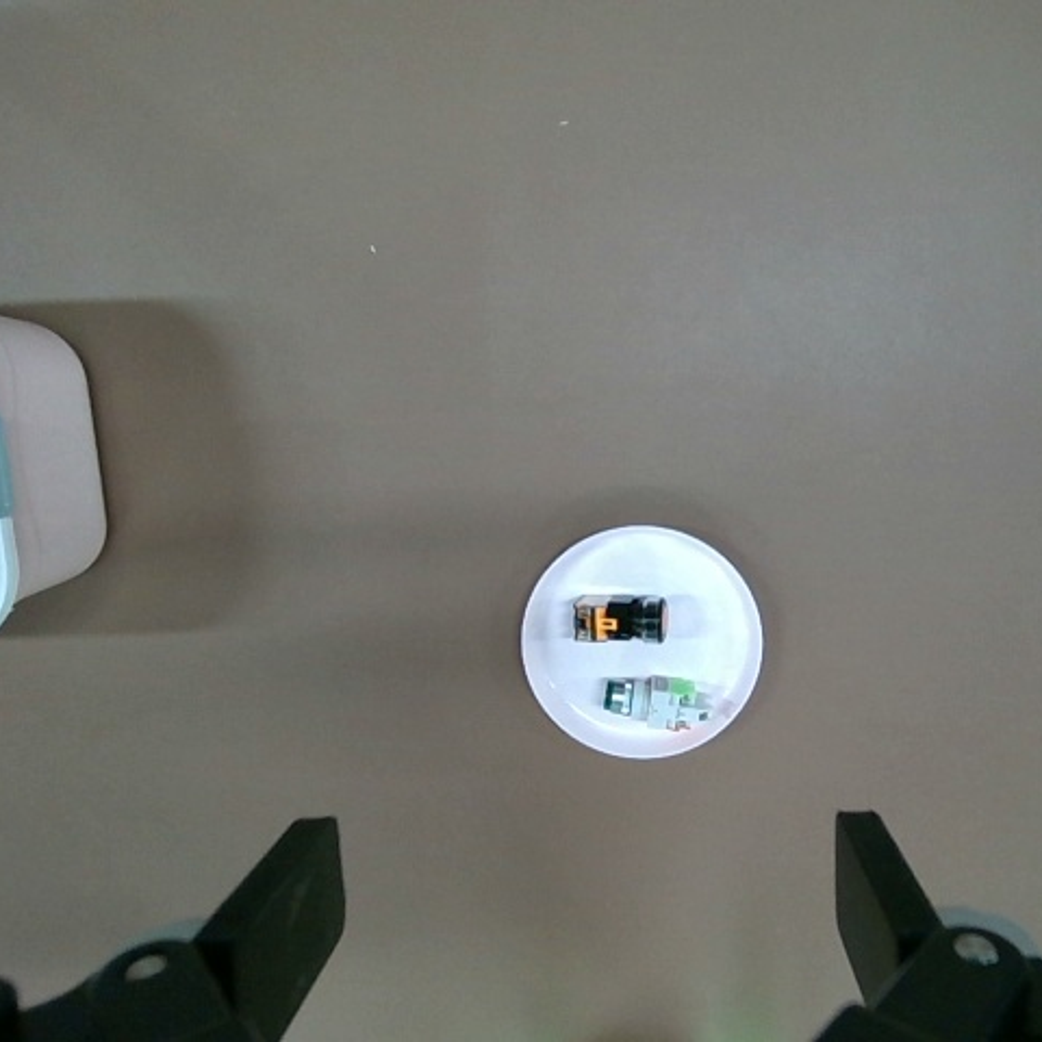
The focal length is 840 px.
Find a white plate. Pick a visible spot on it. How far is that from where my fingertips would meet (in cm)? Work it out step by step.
Where the fingertips would meet: at (588, 830), depth ≈ 16.4 cm
White plate: at (715, 587), depth ≈ 64.5 cm
Forward = object depth - fingertip depth = 64.5 - 16.4 = 48.1 cm
Right of the fingertips ≈ 6.6 cm
Down from the fingertips ≈ -1.2 cm
Straight-line distance = √(forward² + right² + down²) = √(48.1² + 6.6² + (-1.2)²) = 48.6 cm
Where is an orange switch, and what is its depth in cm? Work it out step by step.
Location: (619, 624)
Edge pixels: (574, 618), (665, 618)
Apparent span = 665 - 574 = 91 px
Actual span ≈ 6.8 cm
Depth = focal length · actual span / apparent span = 840 · 6.8 / 91 = 62.8 cm
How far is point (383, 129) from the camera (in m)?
0.604
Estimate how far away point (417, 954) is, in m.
0.706
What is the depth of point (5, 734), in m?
0.683
